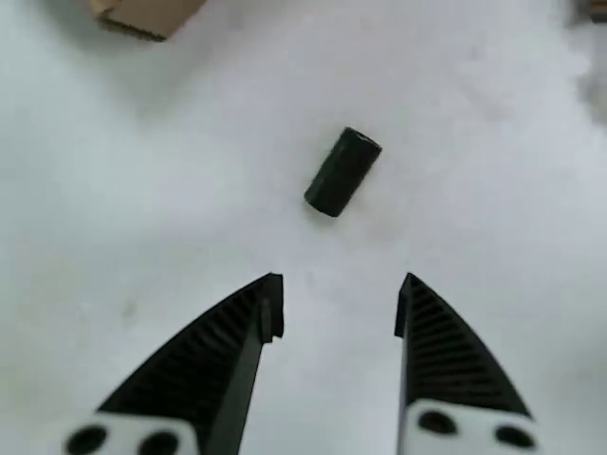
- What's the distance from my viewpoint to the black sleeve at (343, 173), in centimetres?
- Estimated at 17.7 centimetres.
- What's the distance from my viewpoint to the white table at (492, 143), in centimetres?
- Estimated at 18.0 centimetres.
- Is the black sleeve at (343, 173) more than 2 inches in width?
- no
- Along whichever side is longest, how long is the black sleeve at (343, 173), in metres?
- It comes to about 0.036 metres.
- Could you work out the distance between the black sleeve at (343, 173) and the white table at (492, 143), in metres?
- They're about 0.064 metres apart.
